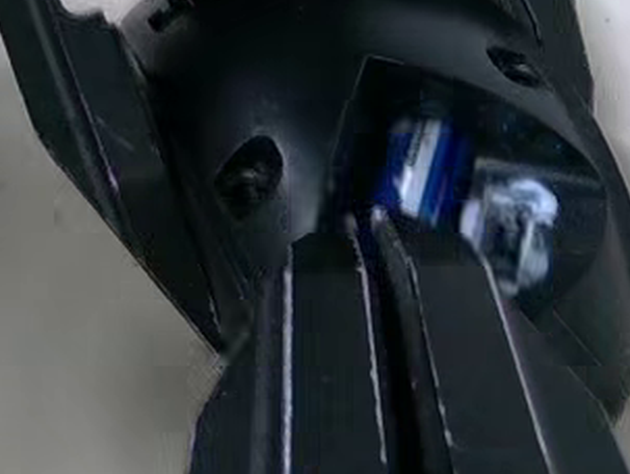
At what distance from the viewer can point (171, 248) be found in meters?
0.111

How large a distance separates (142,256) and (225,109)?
24 mm

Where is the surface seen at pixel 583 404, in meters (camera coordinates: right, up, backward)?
(0.022, -0.013, -0.067)

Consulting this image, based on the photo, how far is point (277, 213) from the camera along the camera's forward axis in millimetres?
107

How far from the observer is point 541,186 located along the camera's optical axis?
0.110 m

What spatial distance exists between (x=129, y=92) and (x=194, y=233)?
2.2cm

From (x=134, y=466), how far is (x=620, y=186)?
7.8 centimetres

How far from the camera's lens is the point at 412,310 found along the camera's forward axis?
0.074m

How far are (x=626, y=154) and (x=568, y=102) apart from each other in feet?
0.080

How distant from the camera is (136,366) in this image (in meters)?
0.121

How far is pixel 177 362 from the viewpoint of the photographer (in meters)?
0.121

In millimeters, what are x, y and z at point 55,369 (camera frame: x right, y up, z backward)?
(-39, -20, -122)

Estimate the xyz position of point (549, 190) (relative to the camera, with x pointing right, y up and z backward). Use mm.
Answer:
(31, 6, -109)

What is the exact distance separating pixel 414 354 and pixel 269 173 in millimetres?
48

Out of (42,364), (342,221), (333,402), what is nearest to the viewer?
(333,402)

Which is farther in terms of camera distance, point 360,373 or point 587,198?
point 587,198

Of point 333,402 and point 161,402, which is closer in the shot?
point 333,402

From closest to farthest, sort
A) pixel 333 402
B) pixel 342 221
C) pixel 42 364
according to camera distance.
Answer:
pixel 333 402, pixel 342 221, pixel 42 364

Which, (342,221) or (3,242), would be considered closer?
(342,221)

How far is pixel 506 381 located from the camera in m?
0.066

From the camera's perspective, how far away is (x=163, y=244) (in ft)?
0.364

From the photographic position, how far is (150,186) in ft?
0.362

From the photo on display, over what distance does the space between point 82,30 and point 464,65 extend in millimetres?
55
